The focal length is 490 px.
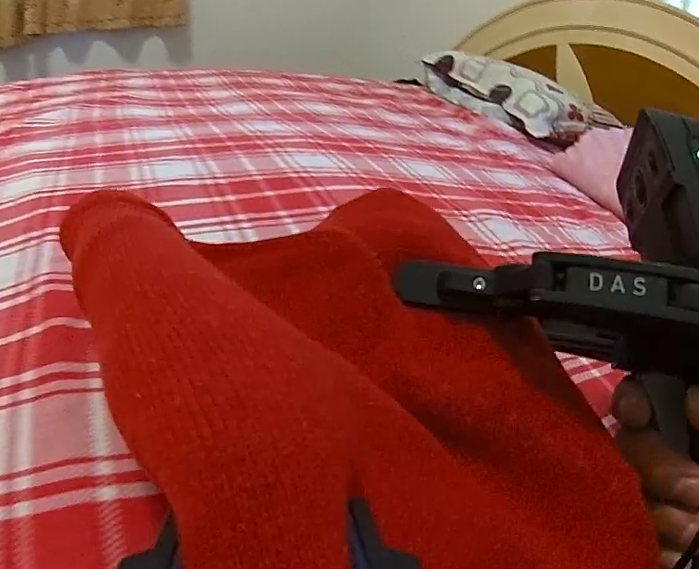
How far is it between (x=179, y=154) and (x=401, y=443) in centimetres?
49.6

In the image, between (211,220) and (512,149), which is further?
(512,149)

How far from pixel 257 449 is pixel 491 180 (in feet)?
2.15

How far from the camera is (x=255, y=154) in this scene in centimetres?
56.2

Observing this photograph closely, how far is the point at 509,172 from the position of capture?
750 millimetres

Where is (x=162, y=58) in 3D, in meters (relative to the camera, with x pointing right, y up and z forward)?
(-0.747, 1.027, 1.844)

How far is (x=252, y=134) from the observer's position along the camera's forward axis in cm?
64.3

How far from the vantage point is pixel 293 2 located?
1.95 metres

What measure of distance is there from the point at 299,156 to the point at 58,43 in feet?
5.73

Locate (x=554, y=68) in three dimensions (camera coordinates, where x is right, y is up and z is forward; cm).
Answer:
(66.6, 71.1, 134.4)

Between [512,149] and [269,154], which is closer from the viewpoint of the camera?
[269,154]

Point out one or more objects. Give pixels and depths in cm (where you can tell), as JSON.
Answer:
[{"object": "cream headboard", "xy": [678, 47]}, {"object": "red knitted garment", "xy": [275, 403], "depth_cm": 11.2}]

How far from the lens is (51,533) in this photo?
0.477 ft

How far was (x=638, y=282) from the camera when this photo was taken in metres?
0.12

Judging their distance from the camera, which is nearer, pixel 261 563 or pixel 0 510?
pixel 261 563

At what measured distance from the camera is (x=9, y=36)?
1.39 meters

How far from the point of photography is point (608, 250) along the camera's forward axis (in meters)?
0.57

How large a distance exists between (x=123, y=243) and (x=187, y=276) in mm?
37
